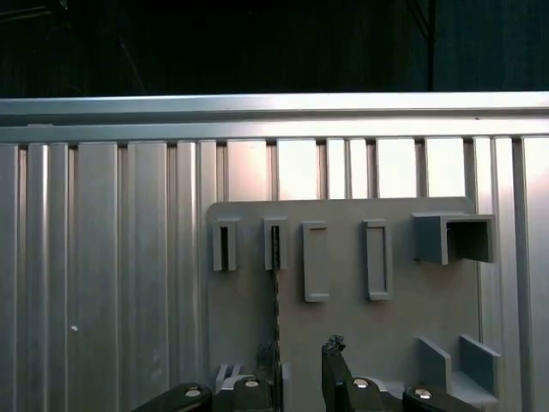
<question>Where along the depth axis is the grey holder @ column 395, row 318, counting from the camera? (Unit: m) Number only.</question>
<answer>0.260</answer>
<question>Report the depth value at point column 242, row 141. (Unit: m) Number only.</question>
<answer>0.271</answer>
<question>distance camera point column 53, row 220
(Unit: m) Number only.</question>
<answer>0.266</answer>
